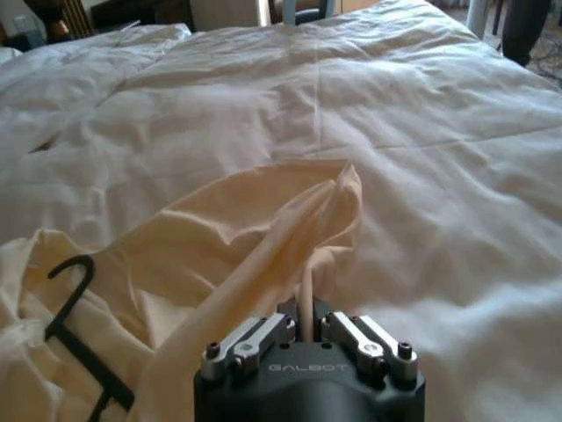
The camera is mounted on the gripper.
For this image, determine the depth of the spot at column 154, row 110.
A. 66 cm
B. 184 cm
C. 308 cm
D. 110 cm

A.

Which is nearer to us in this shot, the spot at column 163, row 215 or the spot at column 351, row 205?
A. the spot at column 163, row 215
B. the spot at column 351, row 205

B.

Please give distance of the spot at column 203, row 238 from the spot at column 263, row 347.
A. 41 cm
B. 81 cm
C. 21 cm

C.

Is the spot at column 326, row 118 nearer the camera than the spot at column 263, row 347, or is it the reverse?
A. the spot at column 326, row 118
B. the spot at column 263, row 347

B.

